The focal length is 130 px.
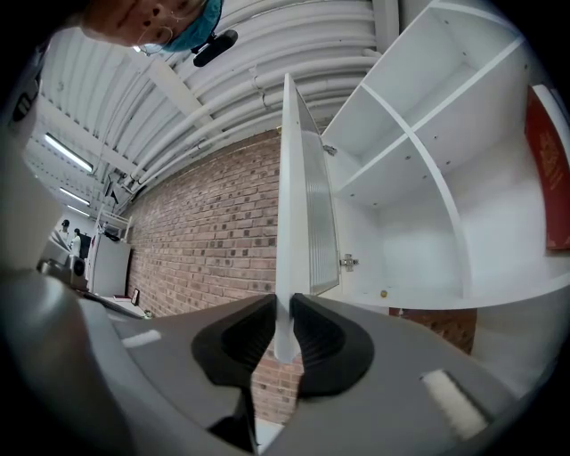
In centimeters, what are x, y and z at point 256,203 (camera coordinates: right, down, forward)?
(-18.6, -14.3, 83.9)

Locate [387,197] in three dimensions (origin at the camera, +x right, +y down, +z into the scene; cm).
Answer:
(35.6, -9.9, 39.6)

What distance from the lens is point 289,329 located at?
10.1 centimetres

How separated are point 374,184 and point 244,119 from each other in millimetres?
1260

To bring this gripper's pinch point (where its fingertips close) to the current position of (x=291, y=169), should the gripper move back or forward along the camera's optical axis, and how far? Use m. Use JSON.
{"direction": "forward", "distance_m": 0.029}

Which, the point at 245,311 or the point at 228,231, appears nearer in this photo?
the point at 245,311

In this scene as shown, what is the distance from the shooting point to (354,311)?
0.221ft

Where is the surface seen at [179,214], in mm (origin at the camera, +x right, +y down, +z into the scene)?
(-1037, -115, 1117)

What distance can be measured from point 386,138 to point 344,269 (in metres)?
0.587

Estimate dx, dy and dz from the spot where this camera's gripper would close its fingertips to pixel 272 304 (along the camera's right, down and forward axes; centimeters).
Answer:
(-0.3, 1.3, -0.3)

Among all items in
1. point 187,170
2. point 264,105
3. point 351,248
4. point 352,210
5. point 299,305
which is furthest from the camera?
point 187,170

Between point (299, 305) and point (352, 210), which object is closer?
point (299, 305)

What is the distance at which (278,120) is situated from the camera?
1023 millimetres

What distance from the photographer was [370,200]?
430 millimetres

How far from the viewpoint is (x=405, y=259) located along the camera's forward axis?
358 mm

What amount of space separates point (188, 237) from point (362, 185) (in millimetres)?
1201

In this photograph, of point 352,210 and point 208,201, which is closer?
point 352,210

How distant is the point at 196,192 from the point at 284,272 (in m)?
1.363

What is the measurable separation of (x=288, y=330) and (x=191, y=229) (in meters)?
1.163

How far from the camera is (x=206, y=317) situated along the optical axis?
6.1 centimetres

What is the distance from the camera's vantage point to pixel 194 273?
0.819 m

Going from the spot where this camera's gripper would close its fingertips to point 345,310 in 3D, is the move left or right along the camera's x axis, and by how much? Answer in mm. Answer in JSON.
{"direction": "right", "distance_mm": 44}

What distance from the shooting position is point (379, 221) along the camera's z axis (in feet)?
1.551

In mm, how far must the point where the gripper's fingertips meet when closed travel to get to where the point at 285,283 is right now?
8

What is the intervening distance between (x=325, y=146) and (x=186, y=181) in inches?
59.91

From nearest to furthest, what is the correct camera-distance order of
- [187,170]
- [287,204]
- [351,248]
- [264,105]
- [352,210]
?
[287,204], [351,248], [352,210], [264,105], [187,170]

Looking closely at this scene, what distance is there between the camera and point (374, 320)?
0.053 m
